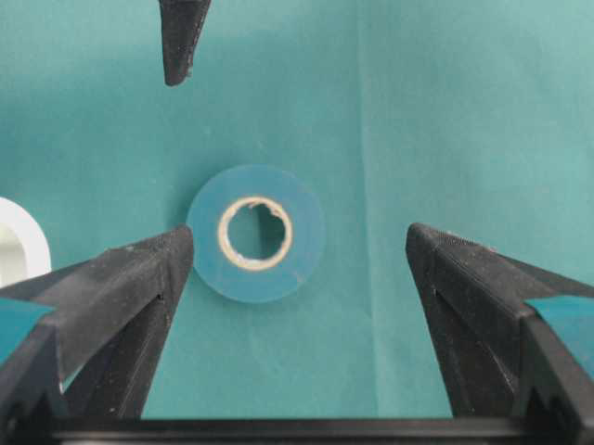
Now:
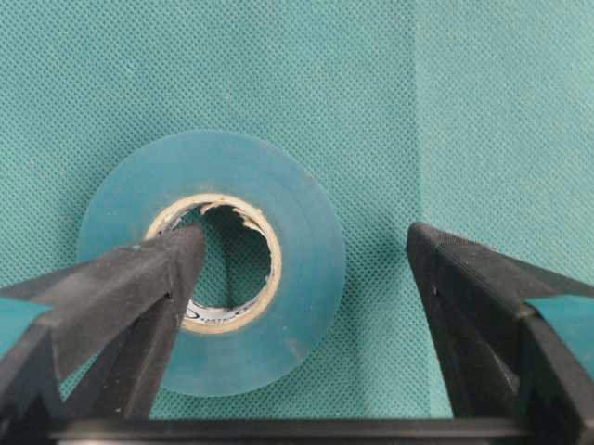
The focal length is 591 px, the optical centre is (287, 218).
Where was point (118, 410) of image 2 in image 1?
on the gripper
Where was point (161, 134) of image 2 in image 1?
[225, 167]
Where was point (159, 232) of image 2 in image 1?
[227, 215]
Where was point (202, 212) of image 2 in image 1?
[250, 207]
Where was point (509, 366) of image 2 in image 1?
on the gripper
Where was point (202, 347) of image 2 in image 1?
[251, 274]
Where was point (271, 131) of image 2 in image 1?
[283, 163]
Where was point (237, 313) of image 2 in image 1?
[268, 257]
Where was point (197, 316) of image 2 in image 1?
[247, 259]
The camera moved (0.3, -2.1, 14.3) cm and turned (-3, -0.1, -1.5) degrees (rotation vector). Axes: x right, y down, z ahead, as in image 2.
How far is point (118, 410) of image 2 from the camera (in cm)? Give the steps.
Same point in image 1: it moves with the camera, so can't triangulate
Estimated depth ≈ 12.3 cm
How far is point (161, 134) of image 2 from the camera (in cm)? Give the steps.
Same point in image 1: (225, 167)
Lens distortion: small
Without the rotation = (225, 167) rotated by (3, 0.1, 1.5) degrees = (227, 134)
Shift in x = 227 - 161 = 66 px
Pixels from centre = 227 - 287 = -60 px
Depth = (focal length * move right - pixels from centre * move ahead) / shift = (591 * 0.3 - (-60) * 14.3) / 66 = (177.3 - (-858)) / 66 = 1035.3 / 66 = 15.7 cm
